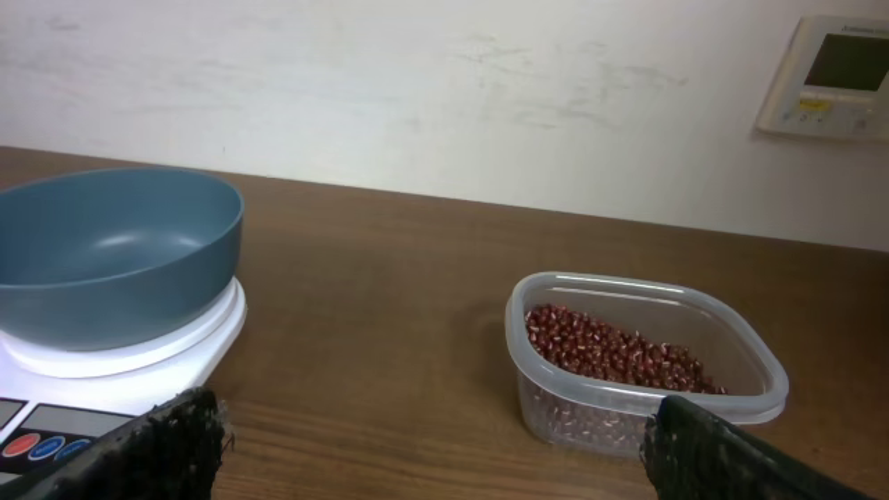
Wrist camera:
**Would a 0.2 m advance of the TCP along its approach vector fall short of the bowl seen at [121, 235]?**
yes

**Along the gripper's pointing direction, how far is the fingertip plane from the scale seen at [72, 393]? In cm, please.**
Approximately 13.3 cm.

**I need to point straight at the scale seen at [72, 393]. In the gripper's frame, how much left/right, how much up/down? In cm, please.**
Go 22.0 cm left and 11.8 cm down.

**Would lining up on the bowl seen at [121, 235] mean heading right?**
no

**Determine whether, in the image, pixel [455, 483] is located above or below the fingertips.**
In the image, pixel [455, 483] is below the fingertips.

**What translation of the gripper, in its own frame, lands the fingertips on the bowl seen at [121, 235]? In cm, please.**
It's 26.1 cm left, 6.9 cm down and 26.1 cm forward in the gripper's frame.

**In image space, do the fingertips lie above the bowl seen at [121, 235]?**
No.

